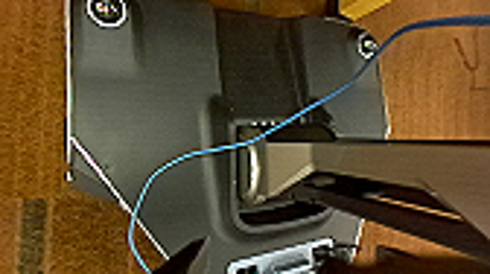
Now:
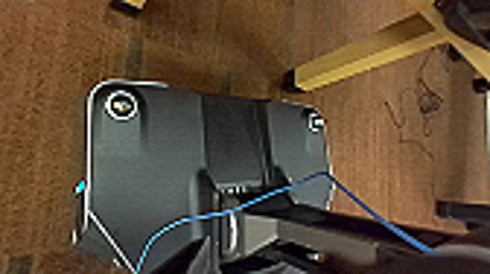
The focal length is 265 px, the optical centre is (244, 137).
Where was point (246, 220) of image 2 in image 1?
[268, 148]
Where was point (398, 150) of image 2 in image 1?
[468, 99]
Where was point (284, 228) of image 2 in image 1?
[321, 154]
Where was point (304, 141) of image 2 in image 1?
[351, 68]
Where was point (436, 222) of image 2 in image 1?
out of view
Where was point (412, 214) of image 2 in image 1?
hidden
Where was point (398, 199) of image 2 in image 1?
hidden
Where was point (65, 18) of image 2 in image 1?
out of view
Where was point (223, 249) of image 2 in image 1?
[242, 190]
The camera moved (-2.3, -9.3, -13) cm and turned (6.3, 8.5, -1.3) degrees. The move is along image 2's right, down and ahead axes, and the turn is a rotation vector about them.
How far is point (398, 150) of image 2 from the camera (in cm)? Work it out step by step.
Match in image 1: (468, 99)
Lens distortion: small
Corrected for the turn = (468, 99) rotated by (-6.3, -8.5, 1.3) degrees = (407, 135)
Parallax in y = 135 - 150 = -15 px
Pixels from centre = 135 - 137 = -2 px
Depth = (focal length * move down - pixels from centre * move ahead) / parallax = (265 * (-9.3) - (-2) * (-13)) / (-15) = (-2464.5 - 26) / (-15) = -2490.5 / (-15) = 166.0 cm
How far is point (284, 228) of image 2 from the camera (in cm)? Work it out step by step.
Match in image 1: (321, 154)
Lens distortion: small
Corrected for the turn = (321, 154) rotated by (-6.3, -8.5, 1.3) degrees = (280, 184)
Parallax in y = 184 - 228 = -44 px
Pixels from centre = 184 - 137 = 47 px
Depth = (focal length * move down - pixels from centre * move ahead) / parallax = (265 * (-9.3) - 47 * (-13)) / (-44) = (-2464.5 - (-611)) / (-44) = -1853.5 / (-44) = 42.1 cm
